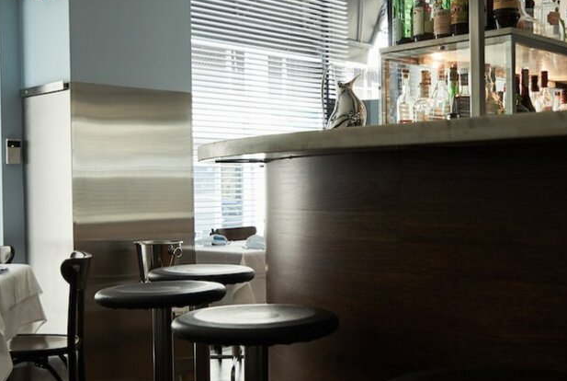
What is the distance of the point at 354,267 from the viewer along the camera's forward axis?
5.96ft

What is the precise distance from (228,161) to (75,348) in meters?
1.62

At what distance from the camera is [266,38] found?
6588mm

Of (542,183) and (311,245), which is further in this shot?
(311,245)

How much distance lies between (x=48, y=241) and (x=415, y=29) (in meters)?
2.54

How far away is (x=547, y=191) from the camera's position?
1.42 meters

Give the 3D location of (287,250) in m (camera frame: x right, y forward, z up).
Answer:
(0.01, 2.08, -0.16)

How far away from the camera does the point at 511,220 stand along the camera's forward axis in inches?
58.1

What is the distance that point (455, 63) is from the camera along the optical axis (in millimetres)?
3049

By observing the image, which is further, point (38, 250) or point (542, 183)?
point (38, 250)

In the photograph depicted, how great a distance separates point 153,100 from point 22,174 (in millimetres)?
891

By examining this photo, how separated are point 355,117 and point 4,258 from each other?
258 centimetres

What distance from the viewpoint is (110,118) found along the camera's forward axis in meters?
4.58

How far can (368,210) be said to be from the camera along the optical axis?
1.77m

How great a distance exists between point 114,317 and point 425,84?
7.94 ft

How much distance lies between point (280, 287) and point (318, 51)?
5166 millimetres

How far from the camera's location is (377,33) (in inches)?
297

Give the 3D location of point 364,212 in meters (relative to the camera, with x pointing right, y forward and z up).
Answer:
(0.18, 1.78, -0.05)

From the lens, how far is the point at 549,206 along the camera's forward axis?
1414 millimetres

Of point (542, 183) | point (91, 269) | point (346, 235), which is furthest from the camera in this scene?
point (91, 269)

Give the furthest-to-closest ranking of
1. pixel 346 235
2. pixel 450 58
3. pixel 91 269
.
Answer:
pixel 91 269, pixel 450 58, pixel 346 235

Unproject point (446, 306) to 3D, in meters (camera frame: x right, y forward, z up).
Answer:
(0.33, 1.60, -0.24)

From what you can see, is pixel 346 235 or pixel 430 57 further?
pixel 430 57
